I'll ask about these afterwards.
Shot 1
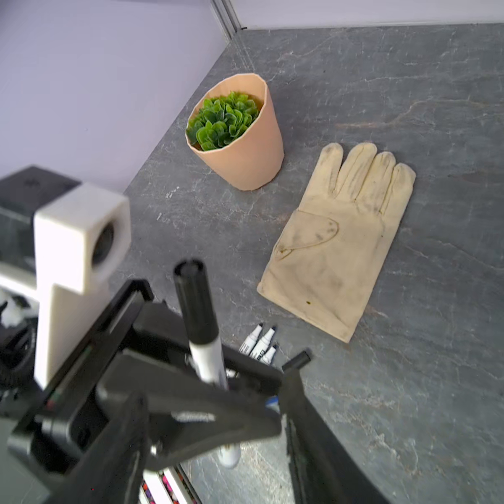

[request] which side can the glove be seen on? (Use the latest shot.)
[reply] right
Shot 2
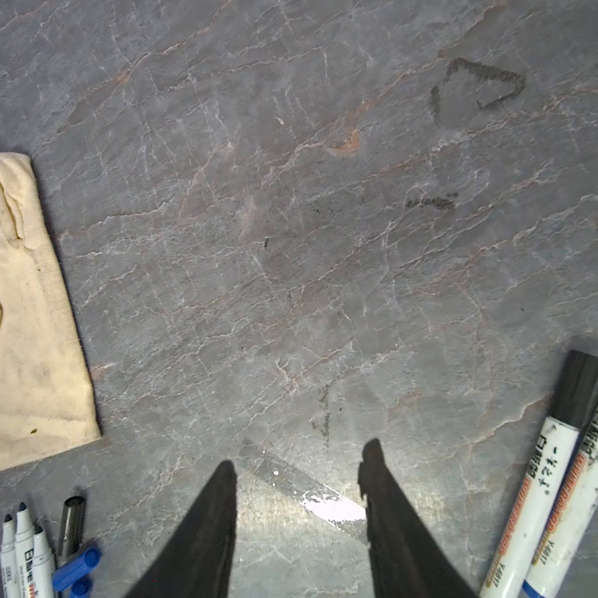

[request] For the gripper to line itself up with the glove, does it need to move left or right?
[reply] left
